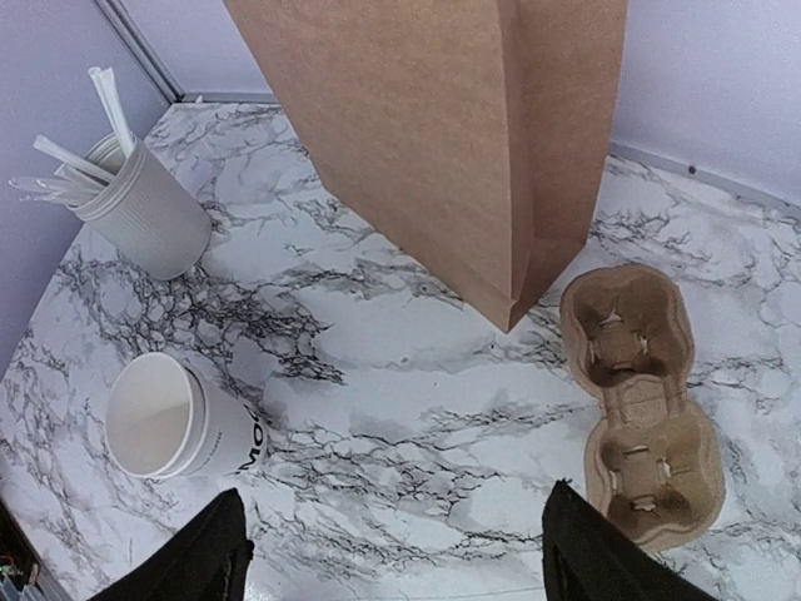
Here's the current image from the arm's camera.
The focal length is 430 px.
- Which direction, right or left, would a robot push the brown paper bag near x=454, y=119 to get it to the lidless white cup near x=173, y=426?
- Left
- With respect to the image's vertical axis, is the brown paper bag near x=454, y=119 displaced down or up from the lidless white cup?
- Up
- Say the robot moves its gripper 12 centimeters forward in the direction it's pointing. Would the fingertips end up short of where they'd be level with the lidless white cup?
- Yes
